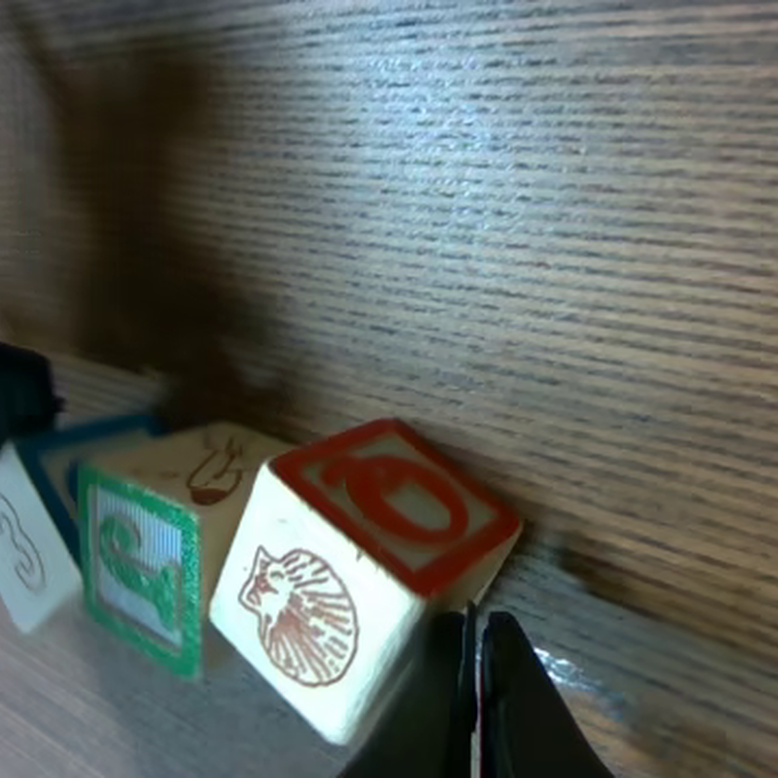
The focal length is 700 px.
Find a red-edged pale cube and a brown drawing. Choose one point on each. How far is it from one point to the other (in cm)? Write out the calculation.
Red-edged pale cube: pixel (377, 539), depth ≈ 9.2 cm
Brown drawing: pixel (294, 595), depth ≈ 9.3 cm
Difference across the image ≈ 1.4 cm
Depth difference = 9.3 - 9.2 = 0.1 cm
Straight-line distance = sqrt(difference across the image^2 + depth difference^2) = sqrt(1.4^2 + 0.1^2) = 1.4 cm
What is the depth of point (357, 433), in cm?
11.1
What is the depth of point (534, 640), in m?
0.112
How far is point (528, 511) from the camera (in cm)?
10.8
